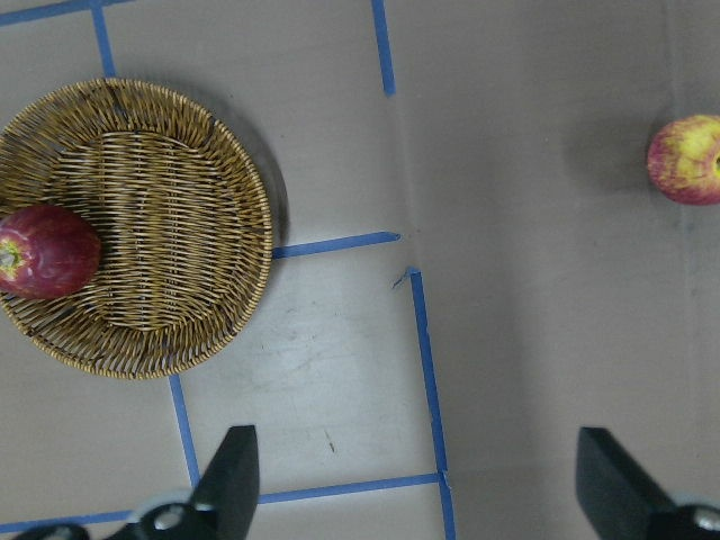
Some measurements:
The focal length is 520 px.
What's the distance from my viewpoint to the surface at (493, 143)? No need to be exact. ~44 centimeters
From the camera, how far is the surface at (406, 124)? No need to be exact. ~44 centimeters
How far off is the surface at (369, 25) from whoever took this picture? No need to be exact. ~43 centimeters
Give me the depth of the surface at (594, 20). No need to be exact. ~43 centimeters
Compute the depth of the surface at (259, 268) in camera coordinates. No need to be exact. ~43 centimeters
